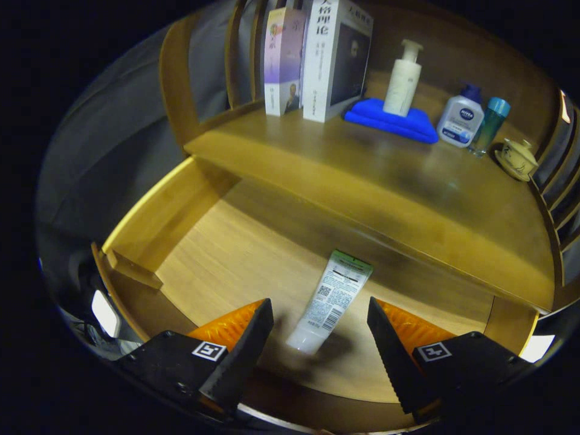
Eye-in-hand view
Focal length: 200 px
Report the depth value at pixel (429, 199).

about 13.9 cm

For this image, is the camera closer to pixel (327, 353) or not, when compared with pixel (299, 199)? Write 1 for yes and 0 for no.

0

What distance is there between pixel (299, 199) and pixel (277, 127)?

about 14.6 cm

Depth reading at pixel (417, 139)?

about 20.2 cm

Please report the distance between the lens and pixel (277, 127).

about 23.4 cm

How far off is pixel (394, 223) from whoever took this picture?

about 12.7 cm

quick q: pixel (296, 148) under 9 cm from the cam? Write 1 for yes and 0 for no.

0

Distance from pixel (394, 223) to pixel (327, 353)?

about 19.2 cm

